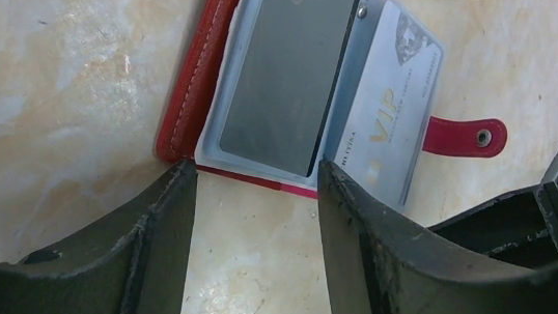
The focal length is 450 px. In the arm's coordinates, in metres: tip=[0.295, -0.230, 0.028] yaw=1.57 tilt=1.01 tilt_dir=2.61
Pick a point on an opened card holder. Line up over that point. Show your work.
Opened card holder: pixel (289, 62)
Spot straight below the gripper: (239, 168)
Gap right in the image ≈ 0.022 m
Gap up in the image ≈ 0.037 m
Image right, in the arm's axes = (cos(yaw), sin(yaw)) = (cos(1.57), sin(1.57)) = (0.001, 1.000)
Image up, in the arm's axes = (-sin(yaw), cos(yaw)) = (-1.000, 0.001)
Move = gap right × image right + gap up × image up = 0.022 × (0.001, 1.000) + 0.037 × (-1.000, 0.001) = (-0.037, 0.022) m
Goal = tip + move = (0.295, -0.230) + (-0.037, 0.022) = (0.258, -0.208) m
Length of the move = √((-0.037)² + 0.022²) = 0.043 m
Lined up to begin with (within 0.02 m)? 0.043 ≥ 0.02, so no
